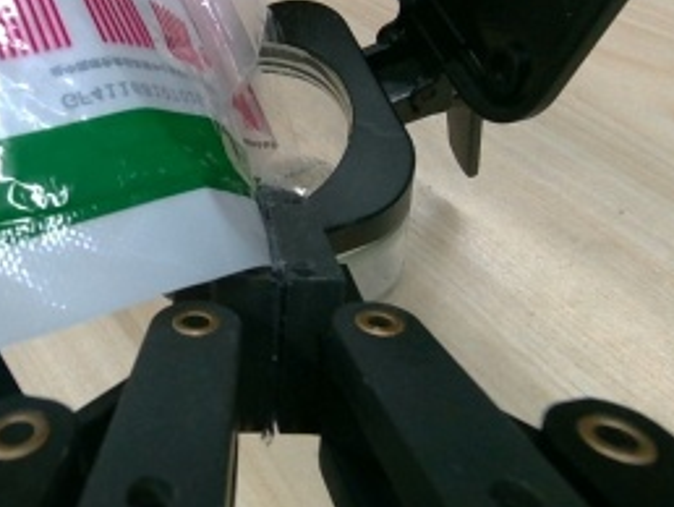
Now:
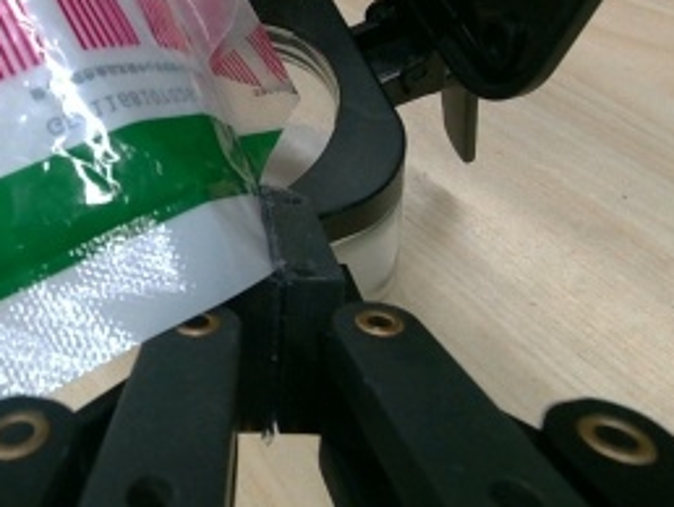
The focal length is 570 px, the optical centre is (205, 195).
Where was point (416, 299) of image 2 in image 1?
[419, 306]
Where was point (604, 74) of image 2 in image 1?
[603, 93]
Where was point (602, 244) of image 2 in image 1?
[599, 257]
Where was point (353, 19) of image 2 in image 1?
[366, 41]
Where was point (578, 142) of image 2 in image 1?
[577, 158]
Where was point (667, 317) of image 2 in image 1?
[660, 328]
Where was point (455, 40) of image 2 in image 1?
[463, 64]
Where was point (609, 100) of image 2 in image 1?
[608, 118]
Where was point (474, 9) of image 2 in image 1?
[481, 36]
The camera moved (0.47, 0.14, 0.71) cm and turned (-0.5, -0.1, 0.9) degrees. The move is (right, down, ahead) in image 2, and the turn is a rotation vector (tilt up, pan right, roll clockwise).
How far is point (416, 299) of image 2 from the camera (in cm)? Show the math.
Match in image 1: (419, 306)
Lens distortion: small
Without the rotation = (419, 306) rotated by (0.5, 0.1, -0.9) degrees = (421, 298)
Shift in x = 421 - 416 = 5 px, too small to triangulate
Depth: about 18.5 cm
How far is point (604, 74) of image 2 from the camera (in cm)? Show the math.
Match in image 1: (603, 93)
Lens distortion: small
Without the rotation = (603, 93) rotated by (0.5, 0.1, -0.9) degrees = (603, 81)
Shift in y = 81 - 74 = 7 px, too small to triangulate
Depth: about 20.4 cm
